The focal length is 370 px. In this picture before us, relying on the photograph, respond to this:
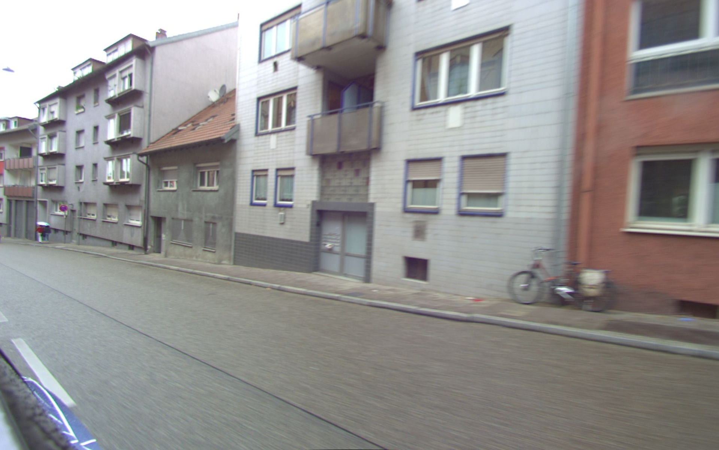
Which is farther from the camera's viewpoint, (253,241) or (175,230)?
(175,230)

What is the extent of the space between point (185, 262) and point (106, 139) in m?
15.1

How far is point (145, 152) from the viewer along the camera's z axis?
21.1 meters

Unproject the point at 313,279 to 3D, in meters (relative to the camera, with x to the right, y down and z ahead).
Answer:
(-1.24, 1.67, 11.43)

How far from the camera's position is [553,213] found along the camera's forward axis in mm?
7493

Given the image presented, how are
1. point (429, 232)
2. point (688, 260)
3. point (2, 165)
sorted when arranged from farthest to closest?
1. point (2, 165)
2. point (429, 232)
3. point (688, 260)

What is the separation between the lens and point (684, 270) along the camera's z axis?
6.17m

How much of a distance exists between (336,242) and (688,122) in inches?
338

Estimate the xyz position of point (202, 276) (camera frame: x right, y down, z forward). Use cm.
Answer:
(-538, 181, 1330)

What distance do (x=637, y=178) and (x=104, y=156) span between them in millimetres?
30786

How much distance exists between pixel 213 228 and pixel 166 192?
5.29 m

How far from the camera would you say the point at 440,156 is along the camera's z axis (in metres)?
9.18

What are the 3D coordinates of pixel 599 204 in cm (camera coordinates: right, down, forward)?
(460, -34, 698)

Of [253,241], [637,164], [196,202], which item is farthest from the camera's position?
[196,202]

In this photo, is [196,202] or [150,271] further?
[196,202]

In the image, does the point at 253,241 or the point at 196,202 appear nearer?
the point at 253,241

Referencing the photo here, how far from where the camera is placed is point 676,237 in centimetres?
626

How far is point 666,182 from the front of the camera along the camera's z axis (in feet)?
21.4

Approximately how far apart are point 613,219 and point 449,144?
374 cm

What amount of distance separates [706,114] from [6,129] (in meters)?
57.1

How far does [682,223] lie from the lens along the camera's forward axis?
20.9 ft

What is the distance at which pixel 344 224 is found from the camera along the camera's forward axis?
38.3ft

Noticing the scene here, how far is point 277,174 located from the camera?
44.5 ft
